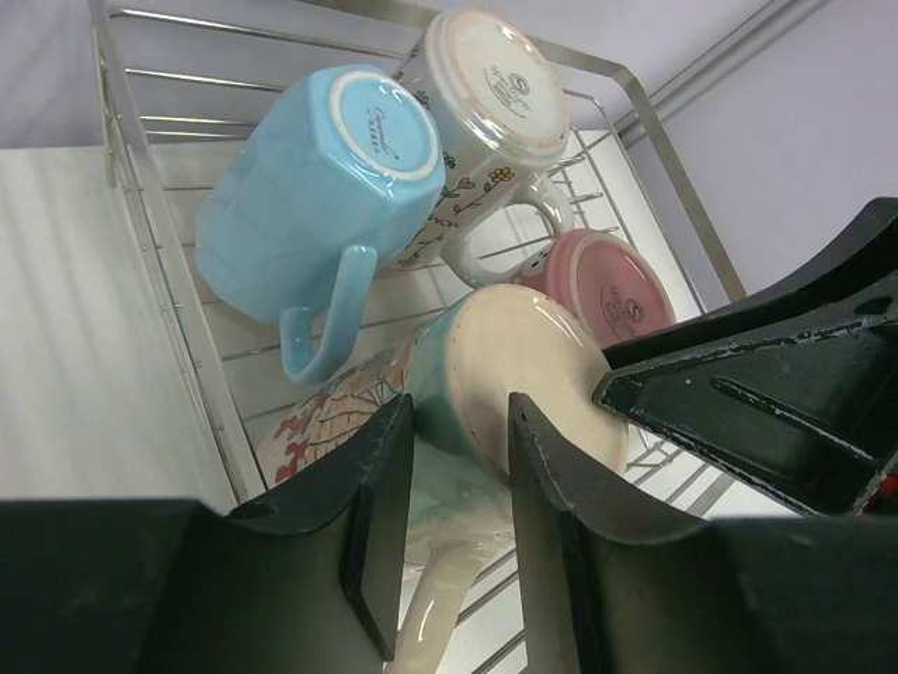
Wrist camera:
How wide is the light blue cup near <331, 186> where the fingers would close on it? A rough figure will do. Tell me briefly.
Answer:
Around 70 mm across.
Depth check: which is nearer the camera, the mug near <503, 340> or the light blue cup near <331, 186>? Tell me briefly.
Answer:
That's the mug.
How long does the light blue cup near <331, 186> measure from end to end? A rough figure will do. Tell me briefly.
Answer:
117 mm or so.
